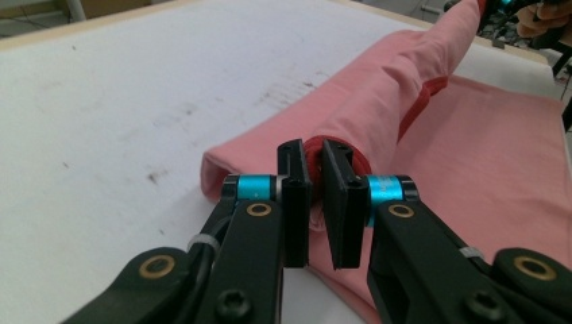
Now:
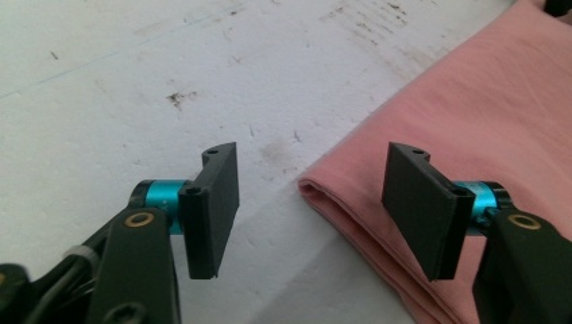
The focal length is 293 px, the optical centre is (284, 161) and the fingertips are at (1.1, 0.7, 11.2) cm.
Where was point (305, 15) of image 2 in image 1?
[242, 104]
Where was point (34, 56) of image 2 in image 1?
[52, 168]
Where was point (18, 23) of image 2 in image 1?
[39, 149]
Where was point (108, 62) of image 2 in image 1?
[103, 162]
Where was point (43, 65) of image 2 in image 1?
[59, 172]
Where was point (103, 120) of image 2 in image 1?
[103, 200]
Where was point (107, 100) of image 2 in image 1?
[104, 187]
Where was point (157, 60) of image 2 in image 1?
[137, 154]
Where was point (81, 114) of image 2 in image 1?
[87, 199]
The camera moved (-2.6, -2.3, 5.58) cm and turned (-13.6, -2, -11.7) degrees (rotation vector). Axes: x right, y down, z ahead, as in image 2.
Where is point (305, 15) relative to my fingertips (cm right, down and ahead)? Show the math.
Same point in image 1: (242, 104)
Lens distortion: small
Without the rotation = (242, 104) rotated by (13.6, 2, 11.7) degrees = (270, 21)
Parallax in x = 270 - 305 = -35 px
Pixels from centre = 270 - 284 = -14 px
Depth = (focal length * move right - pixels from centre * move ahead) / parallax = (293 * (-2.6) - (-14) * 5.58) / (-35) = (-761.8 - (-78.12)) / (-35) = -683.68 / (-35) = 19.5 cm
Right of the camera = (x - centre x) * depth / focal length = (305 - 284) * 19.5 / 293 = 1.4 cm
Down from the camera = (y - centre y) * depth / focal length = (15 - 161) * 19.5 / 293 = -9.7 cm
Offset = (right, down, depth) - fingertips = (1.4, -9.7, 19.5) - (1.1, 0.7, 11.2) = (0.3, -10.4, 8.3) cm
Would the fingertips close on that exact spot? no
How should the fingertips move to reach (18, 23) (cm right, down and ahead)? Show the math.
Same point in image 1: (39, 149)
Lens distortion: small
Without the rotation = (39, 149) rotated by (13.6, 2, 11.7) degrees = (57, 28)
Parallax in x = 57 - 18 = 39 px
Pixels from centre = 57 - 284 = -227 px
Depth = (focal length * move right - pixels from centre * move ahead) / parallax = (293 * (-2.6) - (-227) * 5.58) / 39 = (-761.8 - (-1266.66)) / 39 = 504.86 / 39 = 12.9 cm
Right of the camera = (x - centre x) * depth / focal length = (18 - 284) * 12.9 / 293 = -11.7 cm
Down from the camera = (y - centre y) * depth / focal length = (23 - 161) * 12.9 / 293 = -6.1 cm
Offset = (right, down, depth) - fingertips = (-11.7, -6.1, 12.9) - (1.1, 0.7, 11.2) = (-12.8, -6.8, 1.7) cm
Would the fingertips close on that exact spot? no
